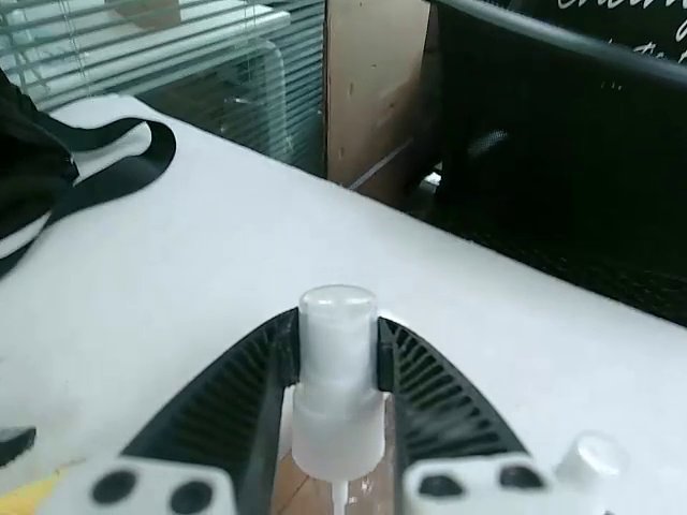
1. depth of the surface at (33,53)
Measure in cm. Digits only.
69.7
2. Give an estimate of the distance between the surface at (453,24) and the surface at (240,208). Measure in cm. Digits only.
29.9
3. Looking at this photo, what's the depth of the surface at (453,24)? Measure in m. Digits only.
0.502
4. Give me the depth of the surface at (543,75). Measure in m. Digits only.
0.473
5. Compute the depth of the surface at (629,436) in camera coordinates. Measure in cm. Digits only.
36.3
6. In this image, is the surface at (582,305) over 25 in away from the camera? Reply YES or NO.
NO
